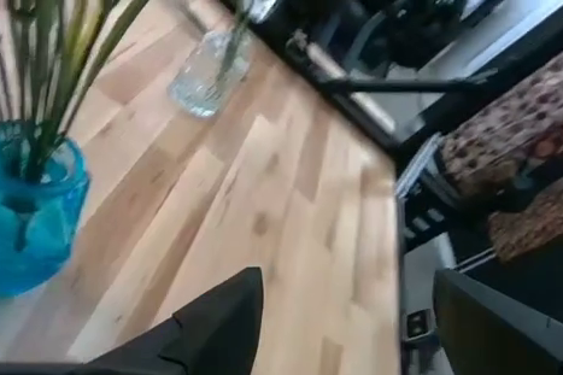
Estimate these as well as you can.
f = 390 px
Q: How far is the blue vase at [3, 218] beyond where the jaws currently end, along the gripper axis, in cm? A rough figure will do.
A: 9
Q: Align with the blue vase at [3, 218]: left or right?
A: left
